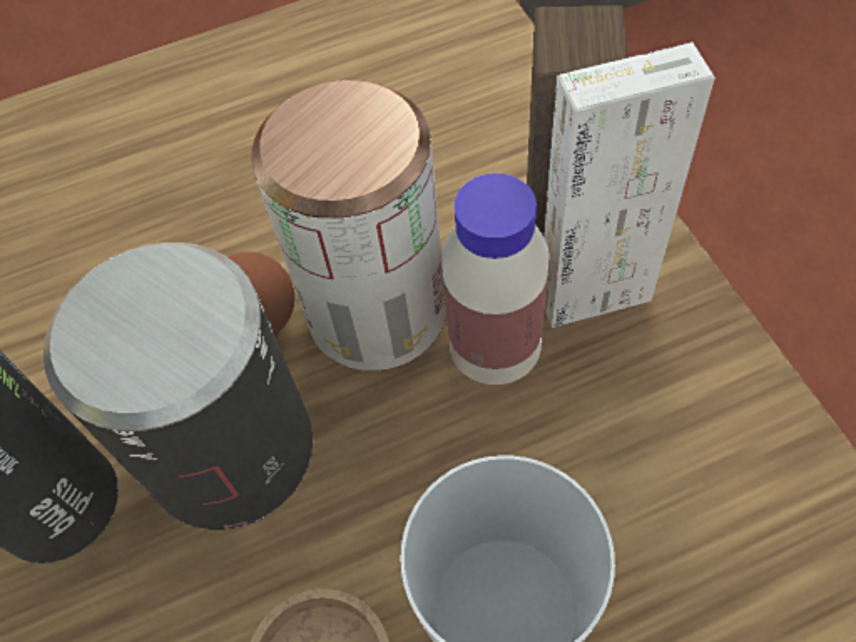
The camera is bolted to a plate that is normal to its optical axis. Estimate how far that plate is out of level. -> 31 deg
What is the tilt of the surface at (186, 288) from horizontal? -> 0 deg
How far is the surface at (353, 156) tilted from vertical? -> 90 deg
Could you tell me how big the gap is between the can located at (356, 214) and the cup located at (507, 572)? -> 8cm
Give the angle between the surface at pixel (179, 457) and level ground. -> 90 deg
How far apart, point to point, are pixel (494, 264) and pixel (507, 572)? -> 12cm
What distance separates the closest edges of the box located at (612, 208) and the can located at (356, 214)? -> 5cm
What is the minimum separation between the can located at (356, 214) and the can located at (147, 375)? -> 2cm
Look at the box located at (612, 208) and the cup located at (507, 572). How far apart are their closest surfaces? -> 10cm
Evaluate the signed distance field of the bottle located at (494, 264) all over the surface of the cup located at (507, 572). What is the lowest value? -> 7cm
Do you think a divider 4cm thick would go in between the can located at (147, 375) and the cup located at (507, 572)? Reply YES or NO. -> YES
